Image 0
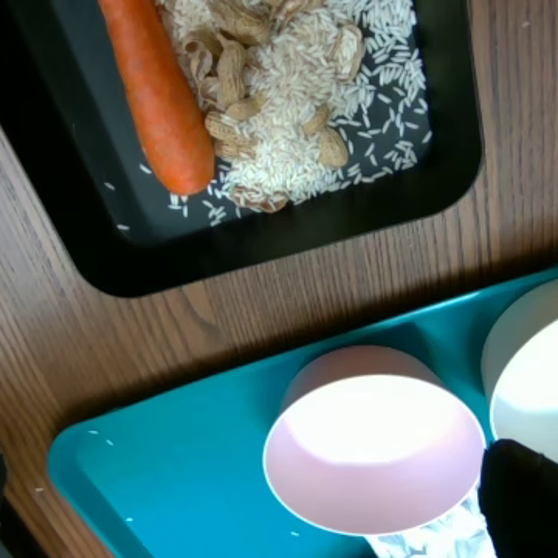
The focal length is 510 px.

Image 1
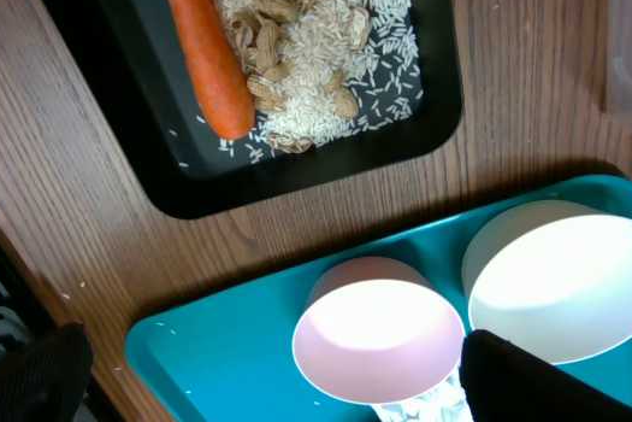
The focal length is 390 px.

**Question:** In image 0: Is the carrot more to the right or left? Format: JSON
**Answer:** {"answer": "left"}

